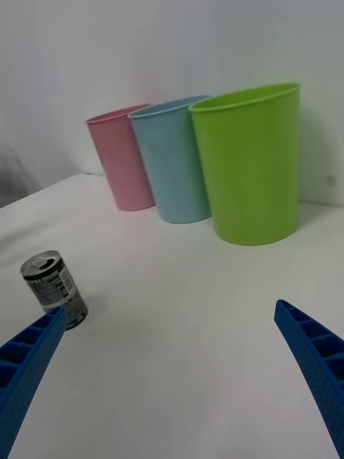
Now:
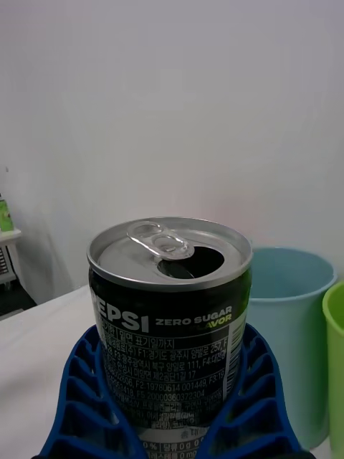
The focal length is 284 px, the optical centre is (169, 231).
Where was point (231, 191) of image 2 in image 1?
[151, 61]
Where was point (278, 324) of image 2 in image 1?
[172, 128]
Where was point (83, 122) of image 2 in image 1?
[24, 21]
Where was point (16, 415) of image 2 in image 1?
[21, 245]
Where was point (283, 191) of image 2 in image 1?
[183, 50]
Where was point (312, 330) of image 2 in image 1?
[194, 131]
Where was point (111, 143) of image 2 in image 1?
[55, 39]
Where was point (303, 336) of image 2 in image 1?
[189, 135]
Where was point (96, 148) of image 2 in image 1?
[42, 47]
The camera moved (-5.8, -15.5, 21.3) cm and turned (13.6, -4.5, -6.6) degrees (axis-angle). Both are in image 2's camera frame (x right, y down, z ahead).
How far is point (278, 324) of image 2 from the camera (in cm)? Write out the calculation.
In image 1: (172, 128)
Lens distortion: small
Without the rotation = (172, 128) rotated by (-13.6, 4.5, 6.6) degrees = (201, 201)
Parallax in y = 201 − 324 = -123 px
Pixels from centre = 201 − 231 = -30 px
Depth = (focal length × move down − pixels from centre × move ahead) / parallax = (284 × (-15.5) − (-30) × 21.3) / (-123) = (-4402 − (-639)) / (-123) = -3763 / (-123) = 30.6 cm
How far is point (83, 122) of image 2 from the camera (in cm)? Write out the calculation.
In image 1: (24, 21)
Lens distortion: too large to triangulate
Depth by eye ≈ 84.8 cm
